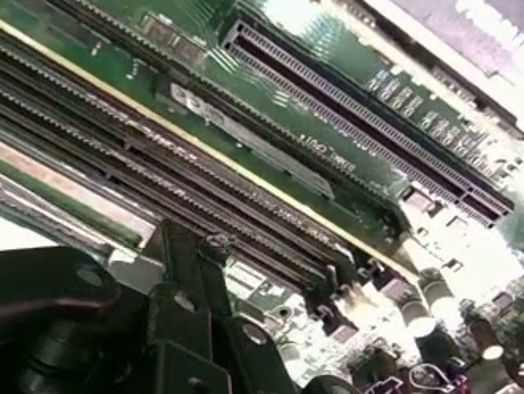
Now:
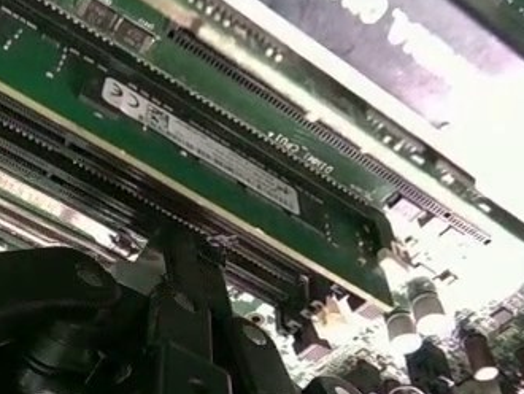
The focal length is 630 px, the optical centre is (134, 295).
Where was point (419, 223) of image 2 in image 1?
[430, 214]
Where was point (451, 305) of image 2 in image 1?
[458, 291]
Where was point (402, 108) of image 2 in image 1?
[464, 62]
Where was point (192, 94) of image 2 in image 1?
[237, 101]
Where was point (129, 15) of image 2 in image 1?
[186, 33]
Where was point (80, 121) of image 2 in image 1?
[159, 113]
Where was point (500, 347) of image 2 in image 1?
[502, 331]
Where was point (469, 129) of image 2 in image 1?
[512, 77]
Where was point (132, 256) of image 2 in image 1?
hidden
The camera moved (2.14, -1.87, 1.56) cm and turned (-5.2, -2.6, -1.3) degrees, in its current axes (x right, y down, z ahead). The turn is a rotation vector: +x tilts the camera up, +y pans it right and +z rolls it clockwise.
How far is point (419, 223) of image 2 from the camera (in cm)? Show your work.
Match in image 1: (430, 214)
Lens distortion: small
With the camera's turn undone = (430, 214) rotated by (5.2, 2.6, 1.3) degrees = (473, 160)
Disparity in y = 160 - 223 = -63 px
Pixels from centre = 160 - 295 = -135 px
Depth = (focal length × move down - pixels from centre × move ahead) / disparity = (630 × (-1.87) - (-135) × 1.56) / (-63) = (-1178.1 - (-210.6)) / (-63) = -967.5 / (-63) = 15.4 cm
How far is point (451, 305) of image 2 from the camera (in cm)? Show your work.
Match in image 1: (458, 291)
Lens distortion: small
With the camera's turn undone = (458, 291) rotated by (5.2, 2.6, 1.3) degrees = (497, 241)
Disparity in y = 241 - 305 = -64 px
Pixels from centre = 241 - 295 = -54 px
Depth = (focal length × move down - pixels from centre × move ahead) / disparity = (630 × (-1.87) - (-54) × 1.56) / (-64) = (-1178.1 - (-84.24)) / (-64) = -1093.86 / (-64) = 17.1 cm
